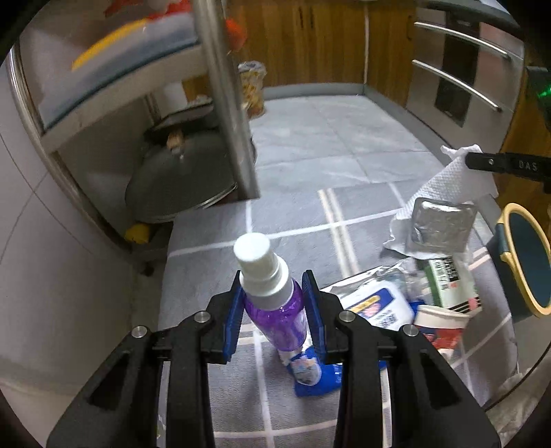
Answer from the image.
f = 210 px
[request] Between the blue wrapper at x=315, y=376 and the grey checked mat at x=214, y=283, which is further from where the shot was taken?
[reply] the grey checked mat
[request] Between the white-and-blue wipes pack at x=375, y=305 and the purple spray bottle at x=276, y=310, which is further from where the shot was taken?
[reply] the white-and-blue wipes pack
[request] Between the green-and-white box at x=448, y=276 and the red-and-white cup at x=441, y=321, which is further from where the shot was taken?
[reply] the green-and-white box
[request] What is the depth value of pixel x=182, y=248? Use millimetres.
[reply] 293 mm
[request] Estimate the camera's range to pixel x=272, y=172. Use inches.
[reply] 29.6 in
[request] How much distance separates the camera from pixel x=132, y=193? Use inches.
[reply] 15.9 in
